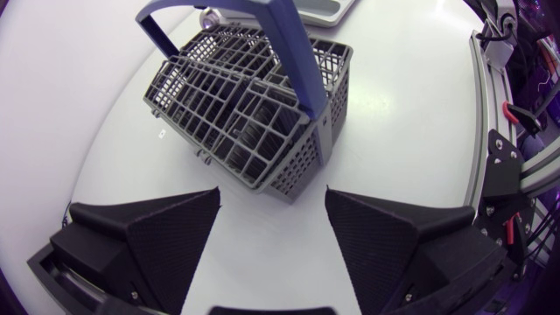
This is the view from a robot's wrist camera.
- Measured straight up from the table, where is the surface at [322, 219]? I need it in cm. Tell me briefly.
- It's 0.0 cm up.
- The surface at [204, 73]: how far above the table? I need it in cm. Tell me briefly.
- It's 11.9 cm up.
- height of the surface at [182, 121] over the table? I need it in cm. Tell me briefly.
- It's 11.5 cm up.
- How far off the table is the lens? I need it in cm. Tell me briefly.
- It's 24.0 cm up.
